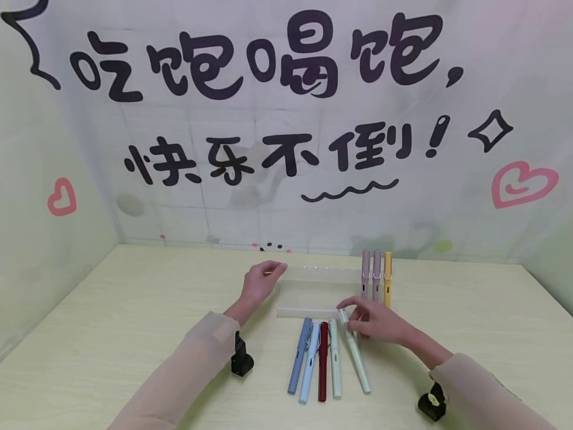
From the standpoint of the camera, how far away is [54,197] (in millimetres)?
522

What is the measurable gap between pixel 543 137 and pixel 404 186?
0.248 metres

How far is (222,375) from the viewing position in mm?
450

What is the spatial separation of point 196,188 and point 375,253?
1.303ft

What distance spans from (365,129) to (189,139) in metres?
0.333

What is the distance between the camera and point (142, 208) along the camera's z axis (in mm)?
662

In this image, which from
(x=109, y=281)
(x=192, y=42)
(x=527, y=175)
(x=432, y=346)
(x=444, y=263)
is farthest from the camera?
(x=444, y=263)

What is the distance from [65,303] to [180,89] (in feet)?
1.639

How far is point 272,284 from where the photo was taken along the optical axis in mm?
515

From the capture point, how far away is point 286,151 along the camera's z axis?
0.554 metres

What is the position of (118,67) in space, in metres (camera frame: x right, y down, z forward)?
(-0.279, -0.271, 0.476)

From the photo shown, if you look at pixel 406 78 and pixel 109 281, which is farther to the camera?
pixel 109 281

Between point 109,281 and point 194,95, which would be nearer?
point 194,95

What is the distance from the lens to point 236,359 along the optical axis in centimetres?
42.4

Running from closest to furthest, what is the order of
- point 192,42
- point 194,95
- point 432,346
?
point 432,346 < point 192,42 < point 194,95

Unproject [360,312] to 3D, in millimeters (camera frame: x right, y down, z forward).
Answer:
(132, 191, 507)

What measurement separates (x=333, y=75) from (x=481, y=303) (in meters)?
0.571

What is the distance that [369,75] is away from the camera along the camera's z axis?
0.461m

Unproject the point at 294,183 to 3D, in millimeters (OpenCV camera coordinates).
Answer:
(18, -74, 598)

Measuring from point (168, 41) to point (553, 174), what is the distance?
2.449 ft

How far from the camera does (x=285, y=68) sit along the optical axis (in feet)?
1.545

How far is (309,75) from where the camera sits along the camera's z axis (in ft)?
1.550

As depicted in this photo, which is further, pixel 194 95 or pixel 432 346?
pixel 194 95
